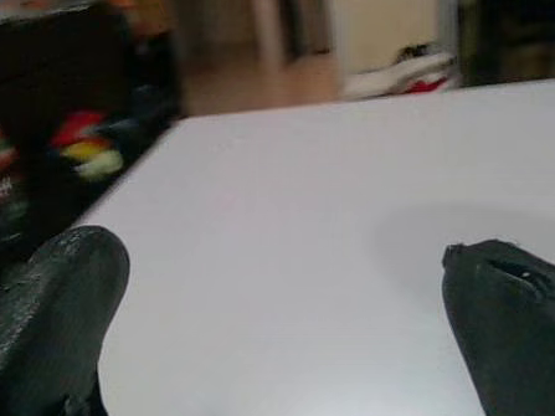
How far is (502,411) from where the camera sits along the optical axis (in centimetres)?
8.2

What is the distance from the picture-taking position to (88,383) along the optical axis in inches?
2.96

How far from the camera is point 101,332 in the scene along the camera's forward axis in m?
0.08

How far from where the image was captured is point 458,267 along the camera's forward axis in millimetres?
96

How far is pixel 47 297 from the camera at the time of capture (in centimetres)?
6.8

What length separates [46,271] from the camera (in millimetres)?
75

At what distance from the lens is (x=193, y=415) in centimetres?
27.8

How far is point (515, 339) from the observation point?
0.260 ft

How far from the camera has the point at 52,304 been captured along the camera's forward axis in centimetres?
6.8
